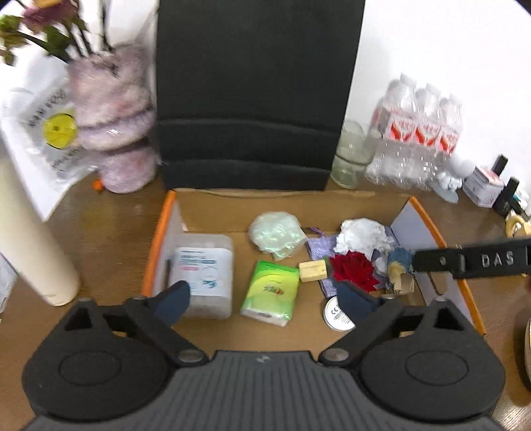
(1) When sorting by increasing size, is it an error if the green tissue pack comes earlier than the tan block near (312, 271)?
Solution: Yes.
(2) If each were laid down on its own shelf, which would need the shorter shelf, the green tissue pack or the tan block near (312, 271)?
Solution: The tan block.
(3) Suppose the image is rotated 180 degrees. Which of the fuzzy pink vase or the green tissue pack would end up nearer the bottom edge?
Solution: The fuzzy pink vase.
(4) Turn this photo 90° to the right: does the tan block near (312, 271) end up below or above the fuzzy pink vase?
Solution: Below.
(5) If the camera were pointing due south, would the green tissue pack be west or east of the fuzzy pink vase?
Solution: West.
